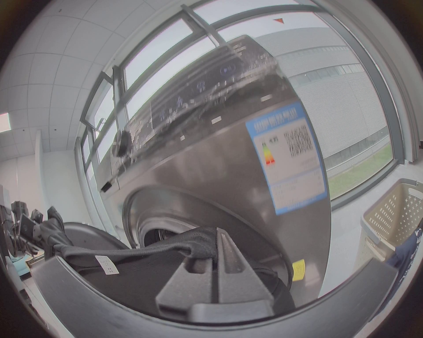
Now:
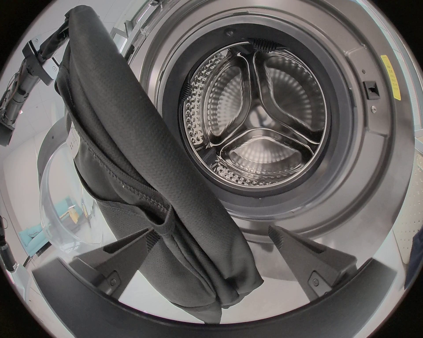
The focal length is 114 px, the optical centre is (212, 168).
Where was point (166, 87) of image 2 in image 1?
[145, 235]
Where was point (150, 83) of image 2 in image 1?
[131, 221]
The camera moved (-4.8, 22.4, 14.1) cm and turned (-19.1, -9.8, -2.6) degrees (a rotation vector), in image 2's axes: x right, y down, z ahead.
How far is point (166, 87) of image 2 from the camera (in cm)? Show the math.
In image 1: (145, 235)
Lens distortion: too large to triangulate
Depth ≈ 17.5 cm
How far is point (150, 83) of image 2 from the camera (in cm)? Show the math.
In image 1: (131, 221)
Lens distortion: too large to triangulate
Depth ≈ 19.1 cm
